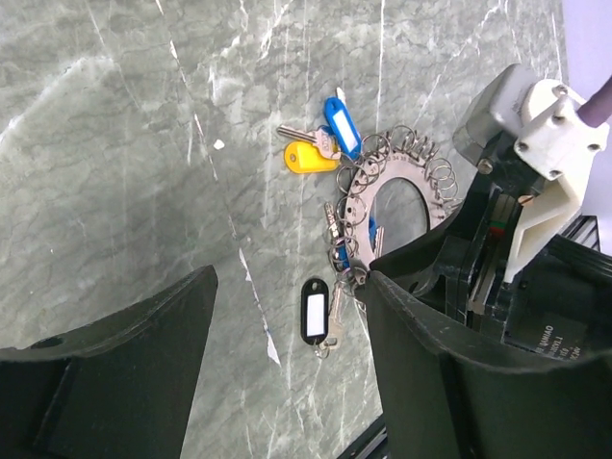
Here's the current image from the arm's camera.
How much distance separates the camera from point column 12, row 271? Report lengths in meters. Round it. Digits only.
0.17
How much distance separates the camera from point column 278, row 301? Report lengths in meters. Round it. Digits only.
0.26
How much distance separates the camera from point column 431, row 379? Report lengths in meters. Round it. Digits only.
0.07
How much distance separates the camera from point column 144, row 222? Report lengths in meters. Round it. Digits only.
0.20
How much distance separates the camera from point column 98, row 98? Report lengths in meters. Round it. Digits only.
0.19
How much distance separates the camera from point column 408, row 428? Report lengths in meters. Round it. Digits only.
0.09
